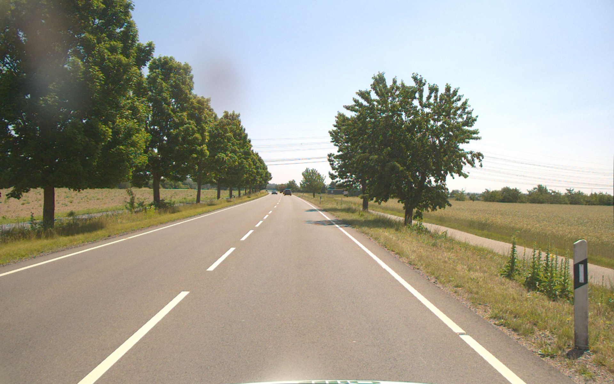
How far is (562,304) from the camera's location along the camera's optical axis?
305 inches

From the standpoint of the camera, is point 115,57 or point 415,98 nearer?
point 115,57

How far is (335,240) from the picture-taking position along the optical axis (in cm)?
1596

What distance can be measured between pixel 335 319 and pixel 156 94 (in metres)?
29.7

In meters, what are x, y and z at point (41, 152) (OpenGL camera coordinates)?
(-9.12, 1.17, -17.41)

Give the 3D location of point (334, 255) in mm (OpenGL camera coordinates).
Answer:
(528, -1506, -12191)

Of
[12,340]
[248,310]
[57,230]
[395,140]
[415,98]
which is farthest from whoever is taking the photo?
[415,98]

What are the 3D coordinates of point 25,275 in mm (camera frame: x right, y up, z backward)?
(-5036, -1444, -9071)

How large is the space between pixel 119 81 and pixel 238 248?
876 centimetres

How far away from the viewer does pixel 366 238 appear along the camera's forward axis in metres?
16.6

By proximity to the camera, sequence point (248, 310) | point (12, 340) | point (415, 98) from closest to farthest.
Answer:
point (12, 340) < point (248, 310) < point (415, 98)

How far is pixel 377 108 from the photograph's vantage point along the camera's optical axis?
27777 millimetres

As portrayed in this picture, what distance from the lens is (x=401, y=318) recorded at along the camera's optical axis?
627 centimetres

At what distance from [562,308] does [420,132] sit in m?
19.9

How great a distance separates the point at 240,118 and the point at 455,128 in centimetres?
4309

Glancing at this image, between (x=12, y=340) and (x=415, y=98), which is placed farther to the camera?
(x=415, y=98)

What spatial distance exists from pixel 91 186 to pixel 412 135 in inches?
599

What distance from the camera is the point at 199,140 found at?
3335cm

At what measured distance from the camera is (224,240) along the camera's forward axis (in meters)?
15.4

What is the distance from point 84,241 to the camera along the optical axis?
49.3ft

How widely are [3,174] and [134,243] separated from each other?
5.91 meters

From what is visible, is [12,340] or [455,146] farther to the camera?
[455,146]

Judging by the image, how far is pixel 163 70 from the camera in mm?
35368
